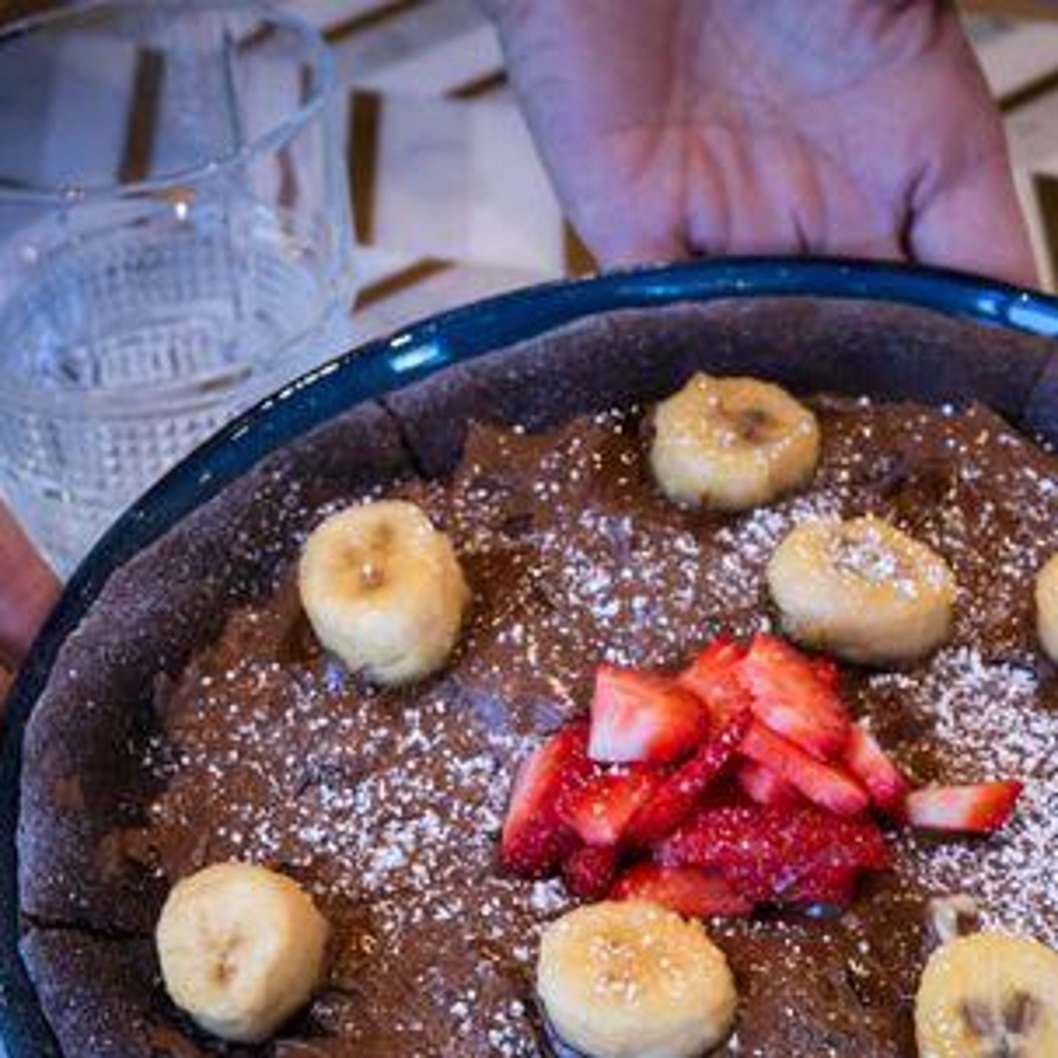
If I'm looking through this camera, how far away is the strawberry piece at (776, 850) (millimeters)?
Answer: 540mm
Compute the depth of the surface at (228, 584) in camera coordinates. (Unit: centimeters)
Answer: 58.5cm
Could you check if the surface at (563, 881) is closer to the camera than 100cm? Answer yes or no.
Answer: yes
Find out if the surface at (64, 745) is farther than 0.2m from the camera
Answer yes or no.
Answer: yes
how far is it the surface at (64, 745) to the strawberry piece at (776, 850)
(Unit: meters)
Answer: 0.122m
